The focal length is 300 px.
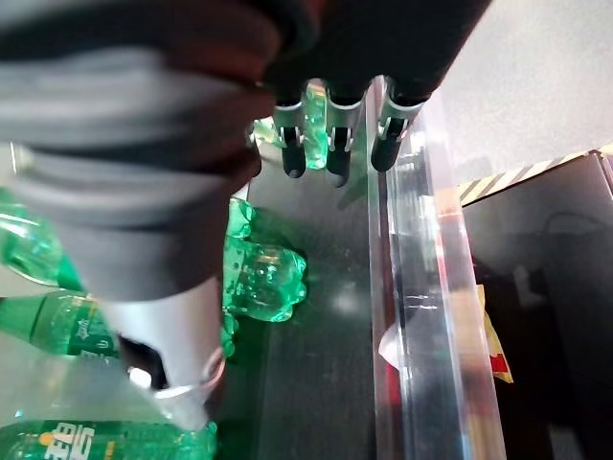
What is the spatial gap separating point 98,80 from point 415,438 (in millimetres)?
167

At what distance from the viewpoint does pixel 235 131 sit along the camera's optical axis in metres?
0.05

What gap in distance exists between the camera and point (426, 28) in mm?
70

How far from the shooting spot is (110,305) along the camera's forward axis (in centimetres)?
6.4

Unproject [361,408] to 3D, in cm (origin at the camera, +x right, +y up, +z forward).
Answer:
(3.9, -9.2, 17.0)

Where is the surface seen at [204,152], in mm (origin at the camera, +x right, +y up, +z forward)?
(-15, 15, 51)

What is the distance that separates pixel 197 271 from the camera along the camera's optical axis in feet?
0.21

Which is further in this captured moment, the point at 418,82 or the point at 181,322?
the point at 418,82

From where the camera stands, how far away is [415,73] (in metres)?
0.09

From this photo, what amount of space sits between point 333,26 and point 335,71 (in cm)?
1.8

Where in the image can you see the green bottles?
[260, 278]

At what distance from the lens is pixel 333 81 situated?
0.09 m

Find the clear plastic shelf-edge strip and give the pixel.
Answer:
[412,288]

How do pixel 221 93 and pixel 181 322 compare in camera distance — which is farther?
pixel 181 322

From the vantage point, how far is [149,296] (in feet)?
0.20

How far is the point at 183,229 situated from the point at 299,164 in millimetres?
144

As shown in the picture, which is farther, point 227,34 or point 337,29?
point 337,29

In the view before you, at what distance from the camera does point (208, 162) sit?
53mm

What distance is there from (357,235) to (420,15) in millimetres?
158
